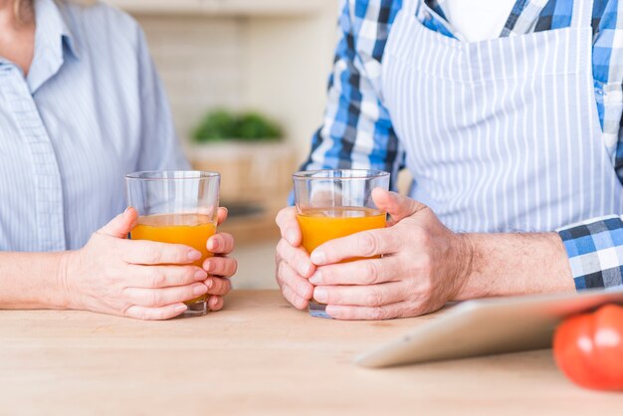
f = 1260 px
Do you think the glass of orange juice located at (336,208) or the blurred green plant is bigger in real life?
Probably the blurred green plant.
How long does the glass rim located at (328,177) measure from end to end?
I make the glass rim located at (328,177) about 85 mm.
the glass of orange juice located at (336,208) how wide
Looks like 83 mm.
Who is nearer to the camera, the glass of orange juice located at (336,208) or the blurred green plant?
The glass of orange juice is the nearer one.
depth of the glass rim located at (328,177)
The glass rim located at (328,177) sits about 1081 mm away.
